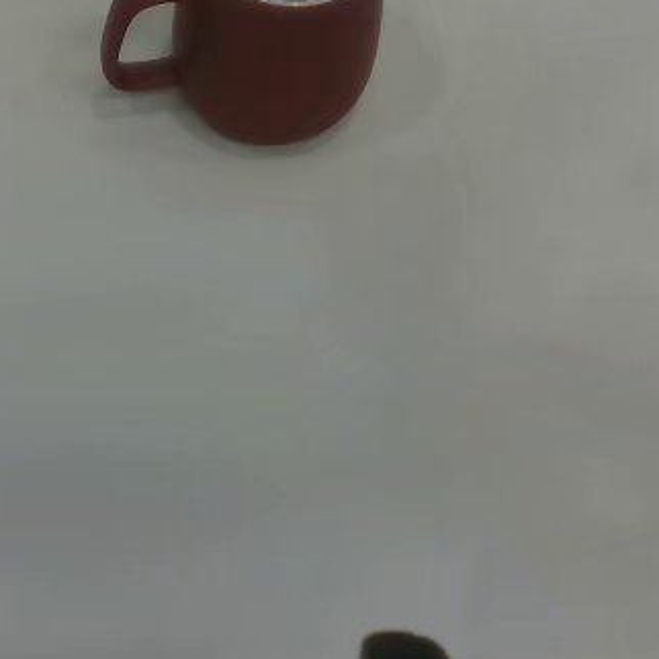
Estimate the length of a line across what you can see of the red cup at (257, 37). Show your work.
Real span ~ 12.3 cm
Edge pixels: (103, 37), (377, 37)
Span in pixels = 377 - 103 = 274 px
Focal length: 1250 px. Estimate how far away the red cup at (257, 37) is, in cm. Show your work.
Distance from the camera = focal length * real span / span in pixels = 1250 * 12.3 / 274 = 56.1 cm
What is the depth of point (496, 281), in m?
0.565
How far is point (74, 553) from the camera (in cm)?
50.9
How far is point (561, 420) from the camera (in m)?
0.535
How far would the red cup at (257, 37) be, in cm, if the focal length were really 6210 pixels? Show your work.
Distance from the camera = focal length * real span / span in pixels = 6210 * 12.3 / 274 = 278.8 cm
